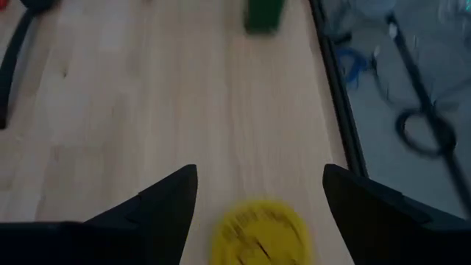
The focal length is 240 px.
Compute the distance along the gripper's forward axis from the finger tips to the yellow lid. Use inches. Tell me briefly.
About 2.2 in.
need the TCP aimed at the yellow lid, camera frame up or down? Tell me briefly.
Needs to go down.
